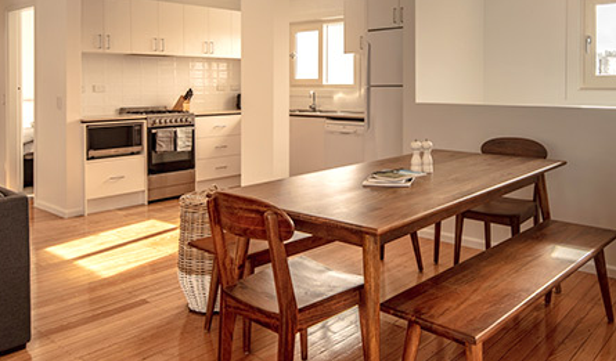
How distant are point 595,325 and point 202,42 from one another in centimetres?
558

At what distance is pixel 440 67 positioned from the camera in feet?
16.1

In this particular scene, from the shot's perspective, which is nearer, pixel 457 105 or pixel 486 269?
pixel 486 269

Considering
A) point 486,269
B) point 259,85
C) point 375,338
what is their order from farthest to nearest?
point 259,85 → point 486,269 → point 375,338

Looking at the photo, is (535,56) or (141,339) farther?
(535,56)

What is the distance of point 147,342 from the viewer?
9.53 feet

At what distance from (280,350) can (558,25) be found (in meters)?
4.22

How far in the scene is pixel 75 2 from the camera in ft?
18.9

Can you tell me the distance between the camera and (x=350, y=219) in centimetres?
191

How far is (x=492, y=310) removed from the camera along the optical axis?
1.93 metres

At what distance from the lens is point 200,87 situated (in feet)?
24.8

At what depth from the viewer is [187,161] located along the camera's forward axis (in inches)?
269

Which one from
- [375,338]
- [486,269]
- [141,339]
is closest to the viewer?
[375,338]

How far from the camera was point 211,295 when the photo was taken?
9.69 feet

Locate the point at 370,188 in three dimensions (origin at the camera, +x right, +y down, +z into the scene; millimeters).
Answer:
(268, 35, 2461)

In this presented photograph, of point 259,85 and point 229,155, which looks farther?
point 229,155

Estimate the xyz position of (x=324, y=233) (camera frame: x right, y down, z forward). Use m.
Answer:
(0.06, 0.18, 1.96)

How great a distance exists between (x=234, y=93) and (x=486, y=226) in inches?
197

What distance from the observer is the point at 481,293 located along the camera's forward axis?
6.84ft

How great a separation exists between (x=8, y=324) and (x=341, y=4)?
5.09 metres

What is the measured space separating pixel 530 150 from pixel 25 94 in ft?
21.3

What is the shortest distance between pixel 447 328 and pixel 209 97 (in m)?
6.28

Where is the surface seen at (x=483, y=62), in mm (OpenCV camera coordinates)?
(1689, -1133, 5426)
